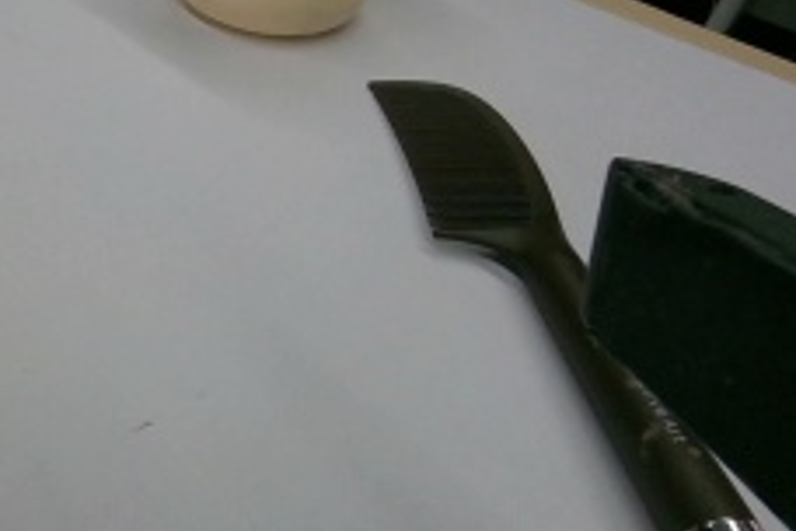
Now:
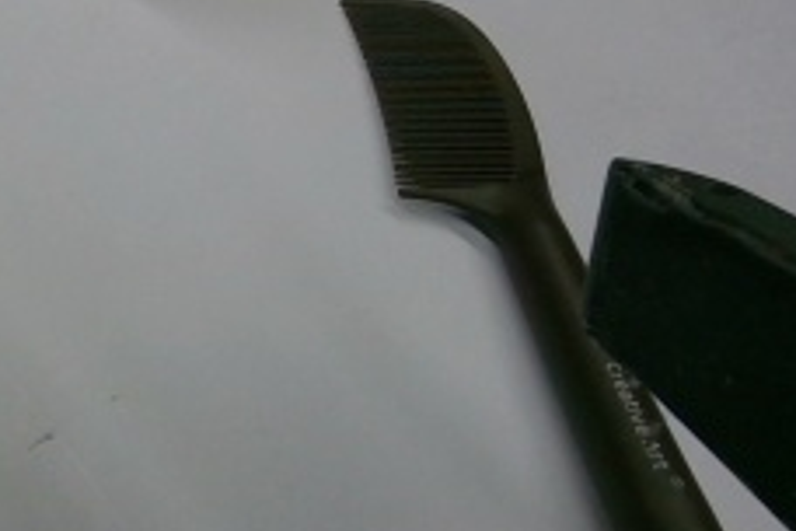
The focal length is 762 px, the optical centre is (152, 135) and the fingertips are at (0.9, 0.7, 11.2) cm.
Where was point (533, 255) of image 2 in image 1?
[552, 280]
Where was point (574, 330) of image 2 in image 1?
[592, 343]
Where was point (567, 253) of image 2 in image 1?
[579, 273]
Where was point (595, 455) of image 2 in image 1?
[627, 456]
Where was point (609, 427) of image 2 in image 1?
[634, 423]
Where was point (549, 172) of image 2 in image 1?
[562, 216]
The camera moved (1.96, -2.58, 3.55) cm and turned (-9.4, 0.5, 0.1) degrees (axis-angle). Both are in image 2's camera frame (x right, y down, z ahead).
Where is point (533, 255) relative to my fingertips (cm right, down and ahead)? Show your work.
Match in image 1: (552, 280)
Lens distortion: small
With the camera's turn undone = (552, 280) rotated by (9.4, -0.5, -0.1) degrees = (537, 152)
Parallax in y = 152 - 255 = -103 px
Pixels from centre = 152 - 135 = 17 px
Depth = (focal length * move down - pixels from centre * move ahead) / parallax = (762 * (-2.58) - 17 * 3.55) / (-103) = (-1965.96 - 60.35) / (-103) = -2026.31 / (-103) = 19.7 cm
Right of the camera = (x - centre x) * depth / focal length = (533 - 152) * 19.7 / 762 = 9.8 cm
Down from the camera = (y - centre y) * depth / focal length = (255 - 135) * 19.7 / 762 = 3.1 cm
From the fingertips = (right, down, depth) - fingertips = (9.8, 3.1, 19.7) - (0.9, 0.7, 11.2) = (8.9, 2.4, 8.5) cm
Between the fingers? no
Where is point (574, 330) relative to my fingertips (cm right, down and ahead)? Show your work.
Match in image 1: (592, 343)
Lens distortion: small
With the camera's turn undone = (592, 343) rotated by (9.4, -0.5, -0.1) degrees = (570, 212)
Parallax in y = 212 - 330 = -118 px
Pixels from centre = 212 - 135 = 77 px
Depth = (focal length * move down - pixels from centre * move ahead) / parallax = (762 * (-2.58) - 77 * 3.55) / (-118) = (-1965.96 - 273.35) / (-118) = -2239.31 / (-118) = 19.0 cm
Right of the camera = (x - centre x) * depth / focal length = (574 - 152) * 19.0 / 762 = 10.5 cm
Down from the camera = (y - centre y) * depth / focal length = (330 - 135) * 19.0 / 762 = 4.9 cm
From the fingertips = (right, down, depth) - fingertips = (10.5, 4.9, 19.0) - (0.9, 0.7, 11.2) = (9.6, 4.2, 7.8) cm
Between the fingers? no
